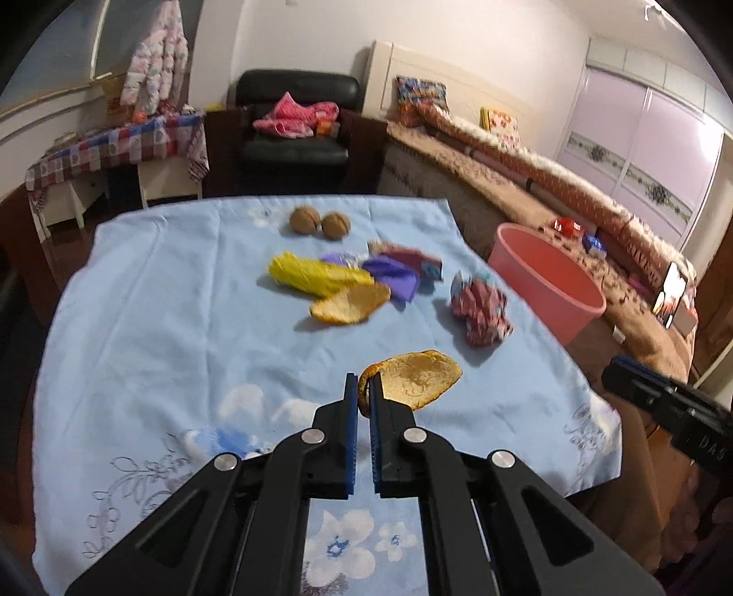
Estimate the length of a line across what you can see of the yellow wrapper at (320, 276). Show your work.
Actual span ≈ 3.2 cm
Edge pixels: (316, 295), (324, 263)
Span in pixels = √((324 − 316)² + (295 − 263)²) = 33 px
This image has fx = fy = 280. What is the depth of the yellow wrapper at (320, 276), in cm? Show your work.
Depth = focal length × actual span / span in pixels = 280 × 3.2 / 33 = 27.2 cm
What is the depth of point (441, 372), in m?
0.148
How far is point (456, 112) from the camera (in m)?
1.705
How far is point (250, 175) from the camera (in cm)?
121.6
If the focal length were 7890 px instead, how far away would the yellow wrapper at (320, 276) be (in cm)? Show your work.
Depth = focal length × actual span / span in pixels = 7890 × 3.2 / 33 = 765.1 cm
